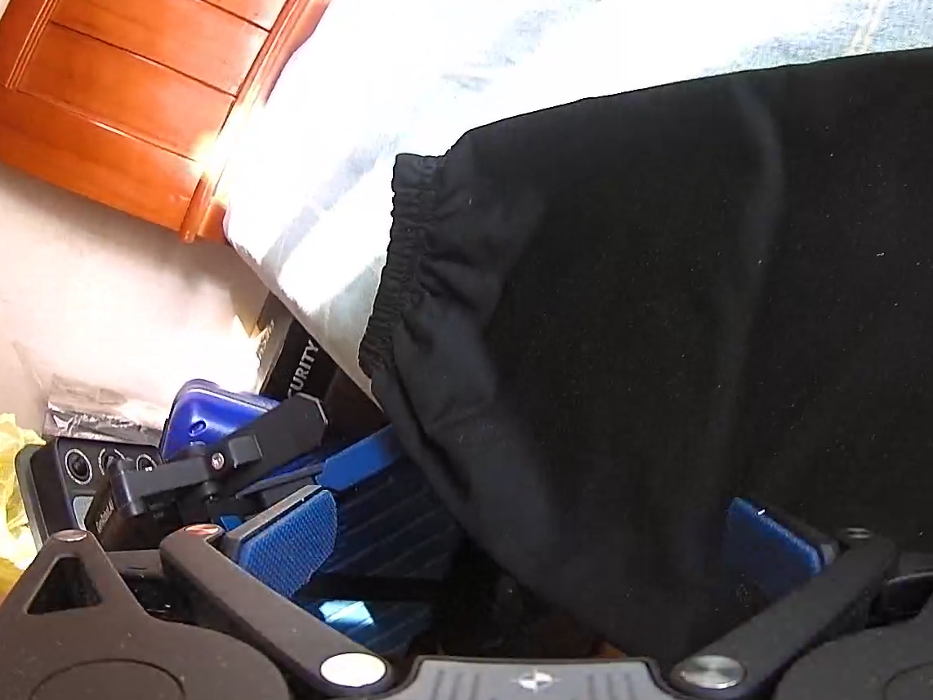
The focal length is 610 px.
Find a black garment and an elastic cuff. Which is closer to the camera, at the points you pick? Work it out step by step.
Black garment: at (907, 296), depth ~ 15.0 cm
Elastic cuff: at (412, 174), depth ~ 27.7 cm
Compare the depths: 15.0 < 27.7
Answer: black garment
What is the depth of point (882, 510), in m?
0.142
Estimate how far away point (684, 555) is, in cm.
18.4
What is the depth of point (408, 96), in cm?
44.2
